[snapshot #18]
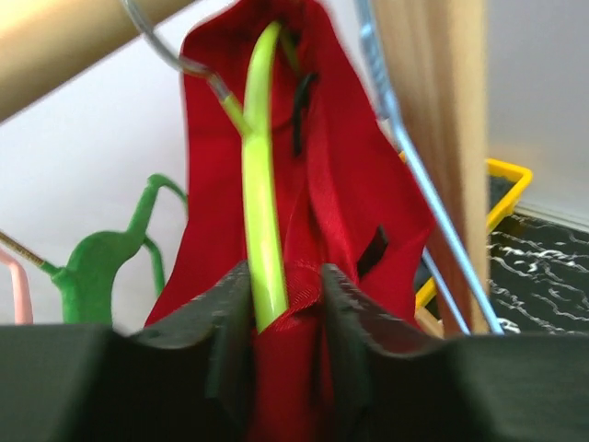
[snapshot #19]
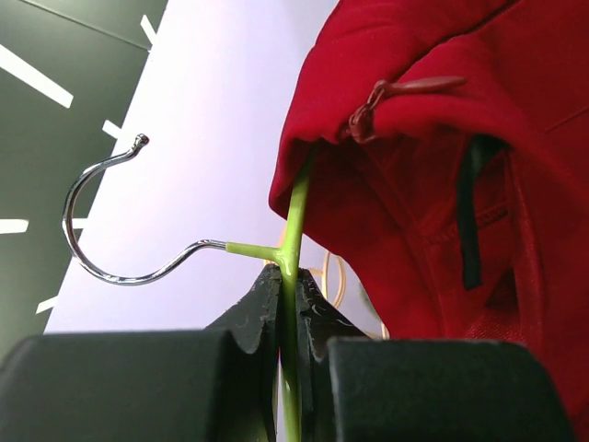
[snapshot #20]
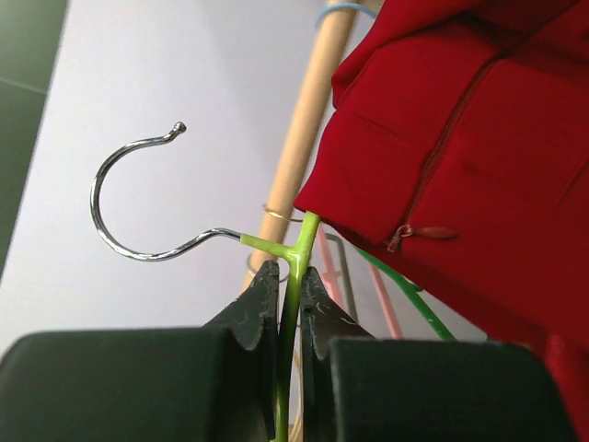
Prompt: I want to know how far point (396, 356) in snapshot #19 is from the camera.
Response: ~3.3 centimeters

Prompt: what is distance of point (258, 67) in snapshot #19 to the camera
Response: ~73.2 centimeters

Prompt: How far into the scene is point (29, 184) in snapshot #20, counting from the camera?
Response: ~58.1 centimeters

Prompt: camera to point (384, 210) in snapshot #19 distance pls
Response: ~20.6 centimeters

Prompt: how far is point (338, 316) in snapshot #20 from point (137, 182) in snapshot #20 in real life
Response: ~59.8 centimeters

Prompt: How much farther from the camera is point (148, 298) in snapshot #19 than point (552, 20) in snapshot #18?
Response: 28.4 centimeters

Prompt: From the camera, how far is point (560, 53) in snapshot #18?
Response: ~45.9 centimeters

